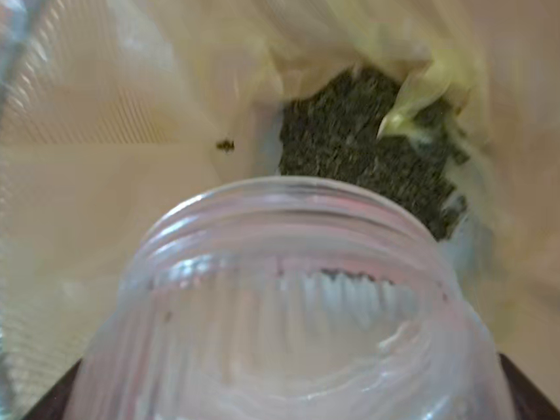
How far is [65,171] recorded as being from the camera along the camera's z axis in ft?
0.588

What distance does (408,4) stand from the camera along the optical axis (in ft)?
0.668

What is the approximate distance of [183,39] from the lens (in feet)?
0.665

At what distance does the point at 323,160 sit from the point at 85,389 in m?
0.306

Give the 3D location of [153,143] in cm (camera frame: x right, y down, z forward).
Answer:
(-6.4, -3.3, 22.3)

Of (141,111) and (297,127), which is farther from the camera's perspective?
(297,127)

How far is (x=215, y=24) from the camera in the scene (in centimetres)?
21.2

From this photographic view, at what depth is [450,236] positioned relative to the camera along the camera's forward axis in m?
0.380

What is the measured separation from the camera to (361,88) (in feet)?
1.193

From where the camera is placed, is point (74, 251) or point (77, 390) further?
point (74, 251)

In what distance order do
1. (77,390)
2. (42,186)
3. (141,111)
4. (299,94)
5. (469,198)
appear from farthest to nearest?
(469,198) > (299,94) > (141,111) > (42,186) > (77,390)

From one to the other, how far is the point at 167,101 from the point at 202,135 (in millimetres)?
37

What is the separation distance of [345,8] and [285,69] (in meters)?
0.079

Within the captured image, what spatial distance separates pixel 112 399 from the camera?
0.258 feet

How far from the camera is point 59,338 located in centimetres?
16.5

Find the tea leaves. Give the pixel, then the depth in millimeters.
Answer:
(358,139), 366 millimeters

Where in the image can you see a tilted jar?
(275, 291)

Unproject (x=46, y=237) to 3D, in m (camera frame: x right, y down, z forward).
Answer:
(-0.087, 0.008, 0.170)

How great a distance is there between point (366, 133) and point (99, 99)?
0.232 m
